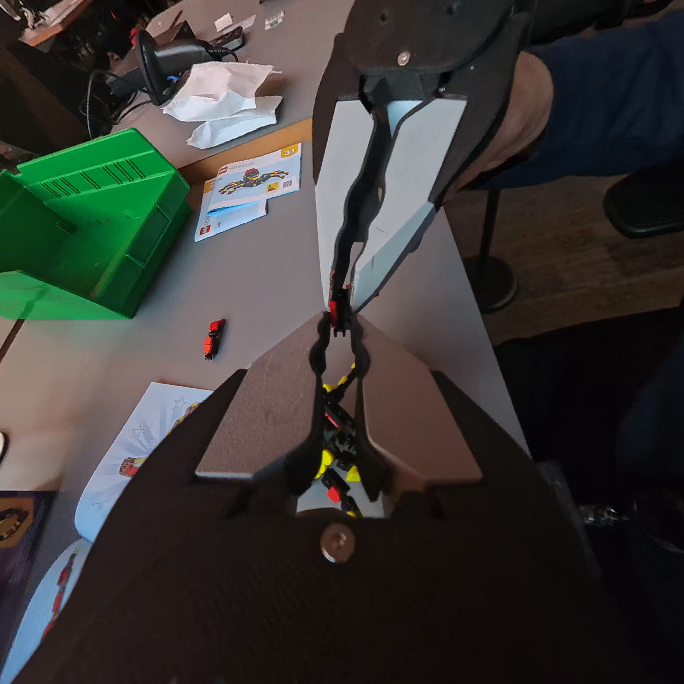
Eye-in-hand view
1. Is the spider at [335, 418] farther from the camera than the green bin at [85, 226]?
no
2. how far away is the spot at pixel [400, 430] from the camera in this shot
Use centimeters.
7.5 cm
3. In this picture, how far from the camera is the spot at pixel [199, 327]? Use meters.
0.300 m
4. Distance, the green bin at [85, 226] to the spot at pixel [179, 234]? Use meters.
0.241 m
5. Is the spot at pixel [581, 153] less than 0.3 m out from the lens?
yes
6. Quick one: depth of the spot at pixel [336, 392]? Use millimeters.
181 mm
